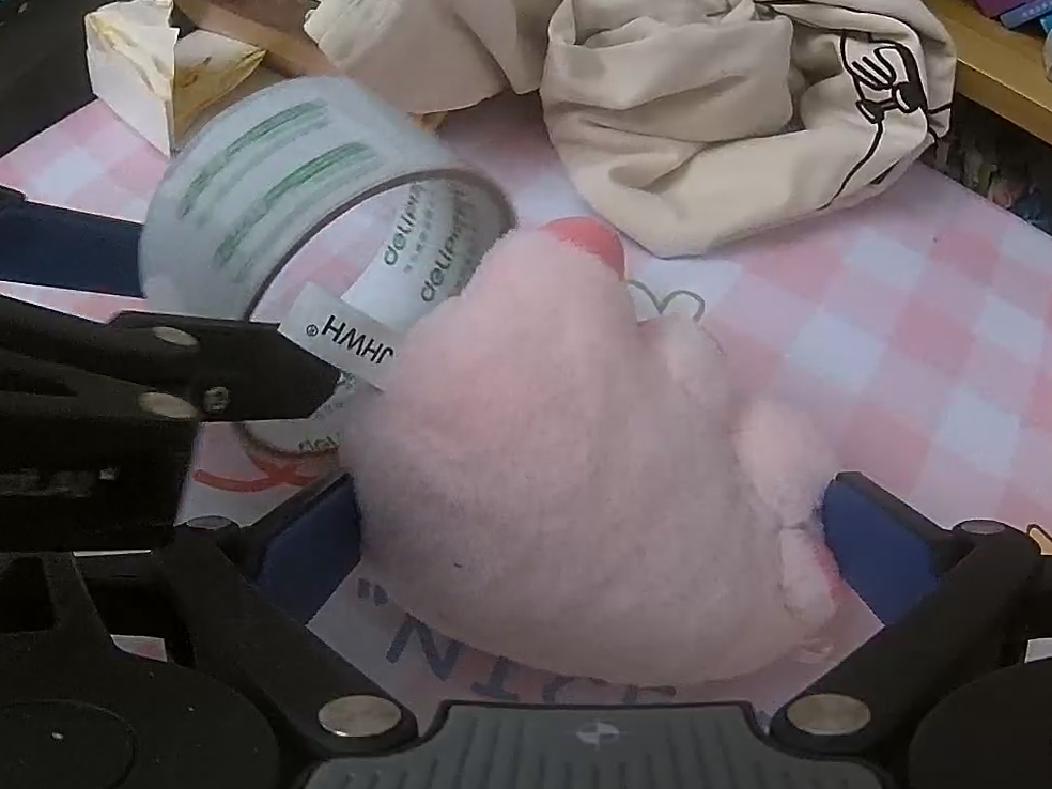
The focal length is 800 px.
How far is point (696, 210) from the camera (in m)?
0.264
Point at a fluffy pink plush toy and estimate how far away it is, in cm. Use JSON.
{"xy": [574, 491], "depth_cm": 11.5}
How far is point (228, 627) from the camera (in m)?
0.067
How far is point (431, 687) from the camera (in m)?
0.161
